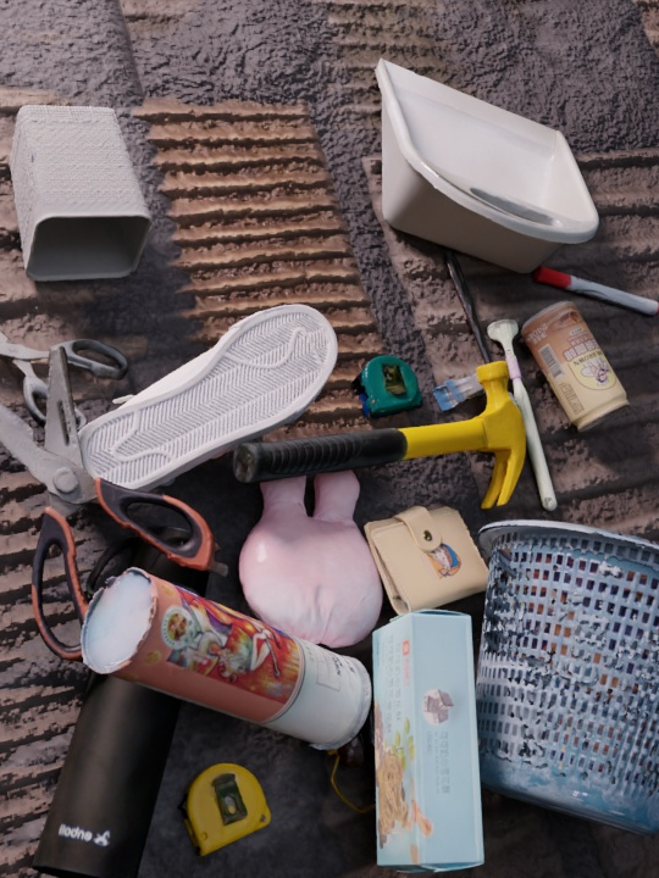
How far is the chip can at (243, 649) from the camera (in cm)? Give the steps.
Opposite edges: (86, 612), (370, 709)
True span parallel to the image plane ~ 20.6 cm
Span in the image = sqrt((370 - 86)**2 + (709 - 612)**2) = 300 px
Focal length ~ 1120 px
Depth = focal length * true span / span in the image = 1120 * 20.6 / 300 = 76.9 cm
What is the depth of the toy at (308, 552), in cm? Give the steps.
Opposite edges: (328, 473), (329, 648)
True span parallel to the image plane ~ 13.8 cm
Span in the image = sqrt((329 - 328)**2 + (648 - 473)**2) = 175 px
Depth = focal length * true span / span in the image = 1120 * 13.8 / 175 = 88.3 cm
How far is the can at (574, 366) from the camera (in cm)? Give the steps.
Opposite edges: (542, 309), (603, 417)
True span parallel to the image plane ~ 11.8 cm
Span in the image = sqrt((603 - 542)**2 + (417 - 309)**2) = 124 px
Depth = focal length * true span / span in the image = 1120 * 11.8 / 124 = 106.6 cm
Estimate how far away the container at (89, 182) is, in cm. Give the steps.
Opposite edges: (80, 106), (80, 280)
True span parallel to the image plane ~ 14.0 cm
Span in the image = 280 - 106 = 174 px
Depth = focal length * true span / span in the image = 1120 * 14.0 / 174 = 90.1 cm
